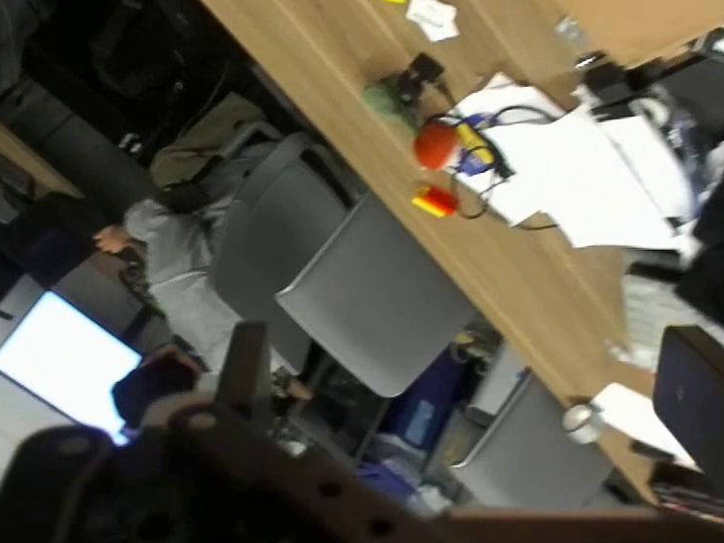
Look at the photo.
the depth at the spot at (17,350) in meters? Return JSON.
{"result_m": 2.86}

does the spot at (414,130) sit further than 0.8 metres away from the lens
Return JSON.
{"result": true}

Tell me which of the spot at (479,409) and the spot at (667,414) is more distant from the lens. Return JSON.
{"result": "spot at (479,409)"}

Could you estimate how far the spot at (45,423) is from the camera in meters? Return JSON.
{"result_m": 3.02}

Which one is more in the foreground, the spot at (335,428) or the spot at (432,124)? Return JSON.
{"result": "spot at (432,124)"}

The spot at (414,130) and the spot at (335,428): distance in meters? Return JSON.
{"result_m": 2.52}

If you measured straight from the spot at (667,414) to the spot at (432,124) with a ruler, what would you get in meters? Return JSON.
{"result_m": 1.11}

what's the real distance the spot at (17,350) to the spot at (45,423)
Report lengths in meters. Return JSON.
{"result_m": 0.36}

